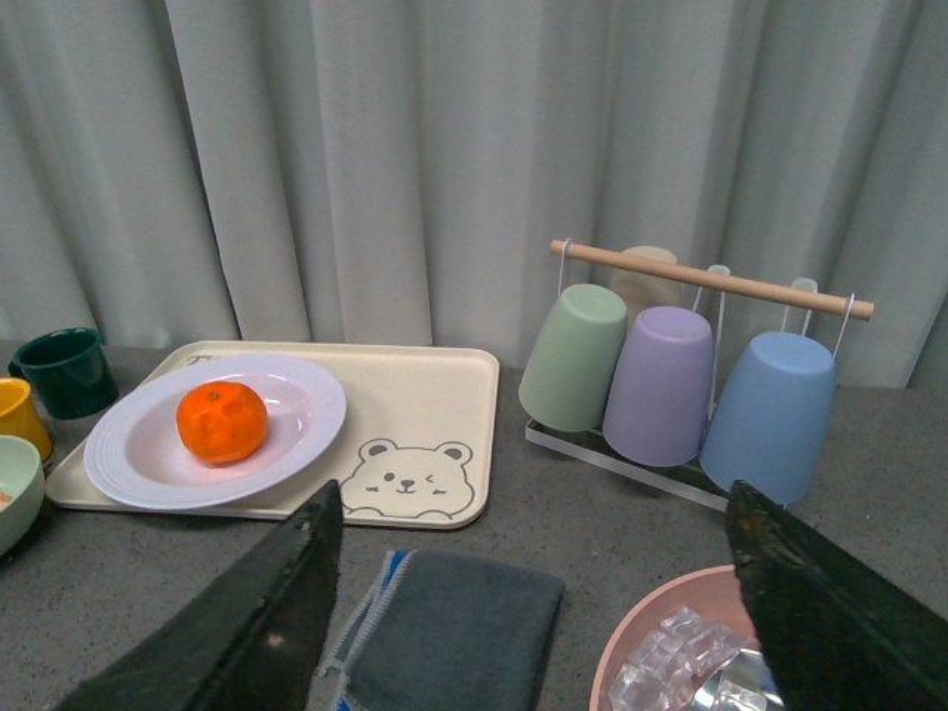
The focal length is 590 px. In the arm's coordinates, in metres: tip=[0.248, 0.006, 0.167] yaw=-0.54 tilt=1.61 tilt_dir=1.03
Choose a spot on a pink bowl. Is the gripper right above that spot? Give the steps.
Pink bowl: at (708, 591)
Going straight down, the gripper lands: below the image
Error right in the image ≈ 0.109 m
Error up in the image ≈ 0.140 m
Image right, in the arm's axes = (cos(yaw), sin(yaw)) = (cos(-0.54), sin(-0.54)) = (0.858, -0.514)
Image up, in the arm's axes = (-sin(yaw), cos(yaw)) = (0.514, 0.858)
Move = error right * image right + error up * image up = 0.109 * (0.858, -0.514) + 0.140 * (0.514, 0.858) = (0.165, 0.064) m
Goal = tip + move = (0.248, 0.006) + (0.165, 0.064) = (0.413, 0.070) m
Distance to move = sqrt(0.165^2 + 0.064^2) = 0.177 m
Lined up (within 0.02 m)? 0.177 >= 0.02, so no
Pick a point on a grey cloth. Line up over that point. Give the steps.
Grey cloth: at (449, 630)
Going straight down, the gripper lands: below the image
Error right in the image ≈ -0.032 m
Error up in the image ≈ 0.170 m
Image right, in the arm's axes = (cos(yaw), sin(yaw)) = (cos(-0.54), sin(-0.54)) = (0.858, -0.514)
Image up, in the arm's axes = (-sin(yaw), cos(yaw)) = (0.514, 0.858)
Move = error right * image right + error up * image up = -0.032 * (0.858, -0.514) + 0.170 * (0.514, 0.858) = (0.060, 0.162) m
Goal = tip + move = (0.248, 0.006) + (0.060, 0.162) = (0.308, 0.168) m
Distance to move = sqrt(0.060^2 + 0.162^2) = 0.173 m
Lined up to begin with (within 0.02 m)? 0.173 >= 0.02, so no
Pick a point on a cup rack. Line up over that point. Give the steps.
Cup rack: at (686, 482)
Going straight down, the gripper lands: below the image
Error right in the image ≈ 0.160 m
Error up in the image ≈ 0.311 m
Image right, in the arm's axes = (cos(yaw), sin(yaw)) = (cos(-0.54), sin(-0.54)) = (0.858, -0.514)
Image up, in the arm's axes = (-sin(yaw), cos(yaw)) = (0.514, 0.858)
Move = error right * image right + error up * image up = 0.160 * (0.858, -0.514) + 0.311 * (0.514, 0.858) = (0.297, 0.185) m
Goal = tip + move = (0.248, 0.006) + (0.297, 0.185) = (0.545, 0.191) m
Distance to move = sqrt(0.297^2 + 0.185^2) = 0.350 m
Lined up to begin with (within 0.02 m)? 0.350 >= 0.02, so no
